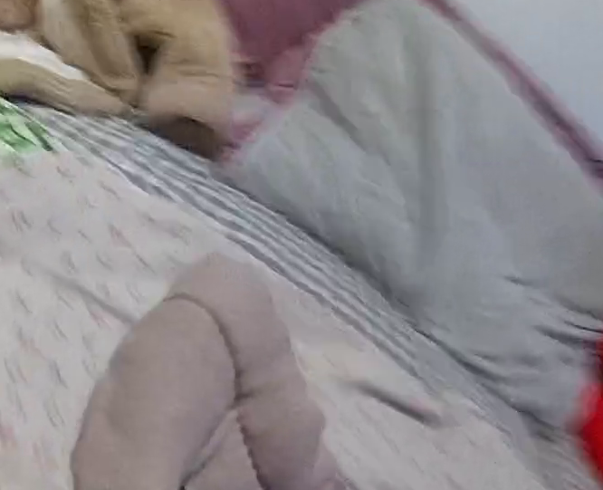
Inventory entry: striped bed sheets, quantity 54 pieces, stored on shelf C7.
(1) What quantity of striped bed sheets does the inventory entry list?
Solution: 54 pieces
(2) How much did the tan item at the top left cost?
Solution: The photo doesn't show what it cost, so I can't tell.
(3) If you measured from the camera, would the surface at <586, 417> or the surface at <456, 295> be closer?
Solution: surface at <456, 295>
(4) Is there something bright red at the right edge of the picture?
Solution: Yes, there is.
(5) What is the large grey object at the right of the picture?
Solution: A pillow or cushion
